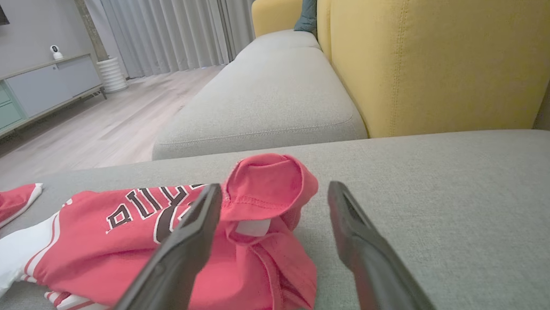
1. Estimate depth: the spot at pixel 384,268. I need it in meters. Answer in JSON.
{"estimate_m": 0.070}
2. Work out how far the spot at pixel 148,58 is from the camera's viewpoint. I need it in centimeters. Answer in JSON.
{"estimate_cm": 381.0}
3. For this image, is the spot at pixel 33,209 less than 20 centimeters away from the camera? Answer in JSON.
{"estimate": false}
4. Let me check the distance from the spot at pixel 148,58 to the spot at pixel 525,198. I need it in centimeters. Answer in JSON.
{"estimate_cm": 435.4}
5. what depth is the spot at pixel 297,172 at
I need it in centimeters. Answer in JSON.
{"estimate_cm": 19.0}
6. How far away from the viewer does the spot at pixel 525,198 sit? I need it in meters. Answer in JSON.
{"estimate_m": 0.271}
